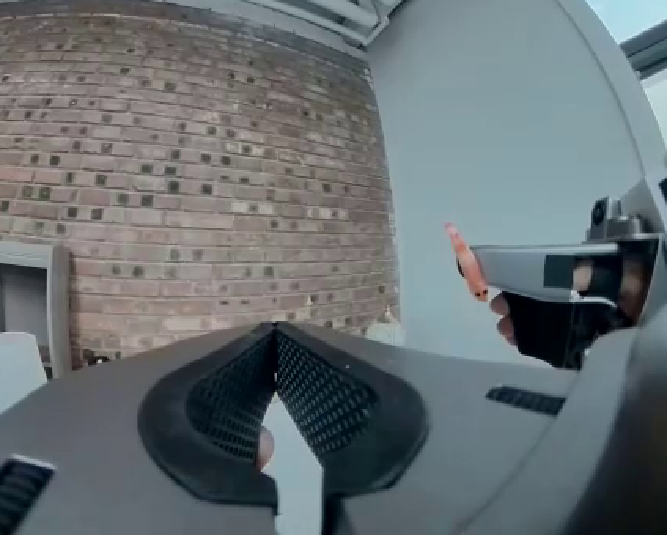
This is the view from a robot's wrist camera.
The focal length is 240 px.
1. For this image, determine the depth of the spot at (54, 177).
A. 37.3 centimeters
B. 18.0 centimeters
A.
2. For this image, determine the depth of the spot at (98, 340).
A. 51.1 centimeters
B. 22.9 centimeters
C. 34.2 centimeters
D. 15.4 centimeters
A.
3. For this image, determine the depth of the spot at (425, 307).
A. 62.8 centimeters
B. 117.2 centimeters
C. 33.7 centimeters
B.
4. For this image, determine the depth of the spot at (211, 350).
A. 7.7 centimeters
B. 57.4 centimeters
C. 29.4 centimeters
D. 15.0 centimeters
A.
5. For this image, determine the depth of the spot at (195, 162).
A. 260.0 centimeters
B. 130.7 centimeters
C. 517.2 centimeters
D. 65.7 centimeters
D.
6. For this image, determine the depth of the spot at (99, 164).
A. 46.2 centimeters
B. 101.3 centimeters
A.
